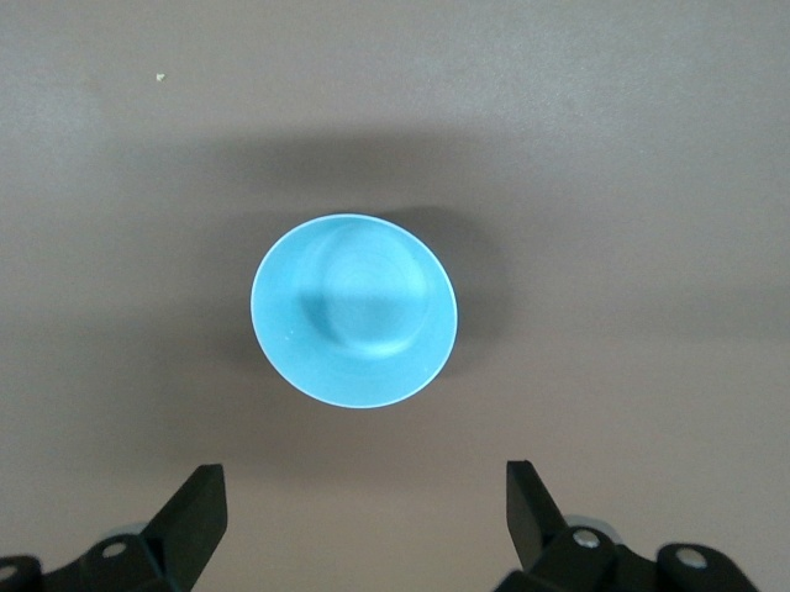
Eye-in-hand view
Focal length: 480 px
In this wrist-cam shot, is the blue bowl located at (354,311) on the left or the right side of the fingers?
Answer:
left
How far forward along the gripper's pointing direction does the blue bowl located at (354,311) sit relative to the gripper's fingertips?
Answer:
164 mm
I'd like to know the vertical offset, gripper frame, from my fingers' line to the blue bowl located at (354,311).
Answer:
32 mm up
